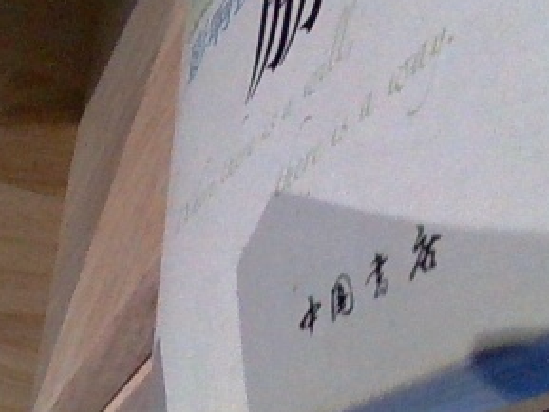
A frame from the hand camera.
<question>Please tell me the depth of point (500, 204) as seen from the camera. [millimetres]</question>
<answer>65 mm</answer>
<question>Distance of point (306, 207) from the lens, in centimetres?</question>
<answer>9.5 cm</answer>
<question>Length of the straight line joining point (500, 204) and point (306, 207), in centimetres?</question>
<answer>3.4 cm</answer>
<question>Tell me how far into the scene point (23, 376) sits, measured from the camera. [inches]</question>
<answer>11.0 in</answer>
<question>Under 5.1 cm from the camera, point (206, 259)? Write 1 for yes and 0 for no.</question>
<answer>0</answer>
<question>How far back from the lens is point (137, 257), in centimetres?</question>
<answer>19.3 cm</answer>
